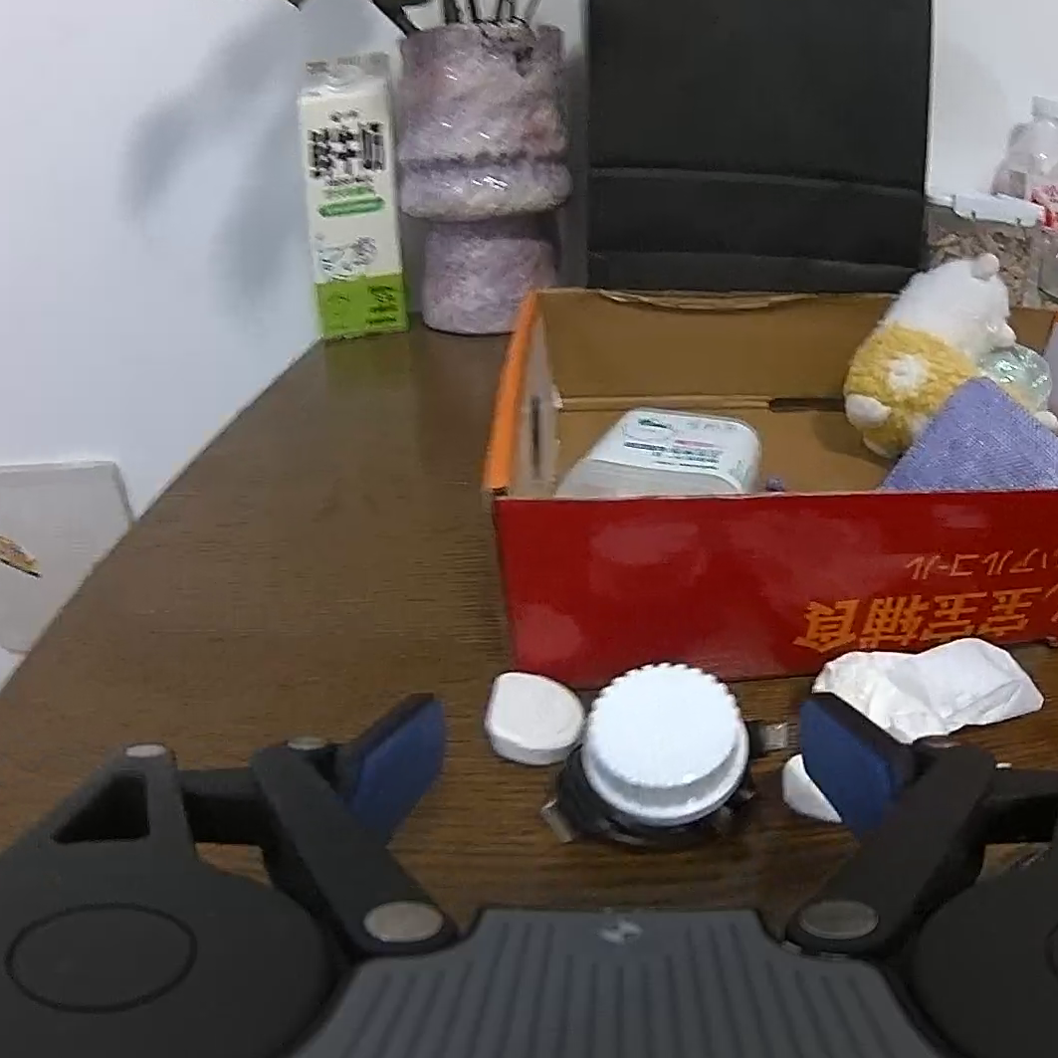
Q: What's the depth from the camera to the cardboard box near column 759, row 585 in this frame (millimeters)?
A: 207 millimeters.
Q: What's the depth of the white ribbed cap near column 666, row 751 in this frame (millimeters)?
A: 170 millimeters.
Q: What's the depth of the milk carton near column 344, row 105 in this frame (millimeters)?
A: 473 millimeters.
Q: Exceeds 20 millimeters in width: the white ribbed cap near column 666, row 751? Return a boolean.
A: True
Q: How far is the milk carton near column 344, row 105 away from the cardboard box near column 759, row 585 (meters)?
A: 0.496 meters.
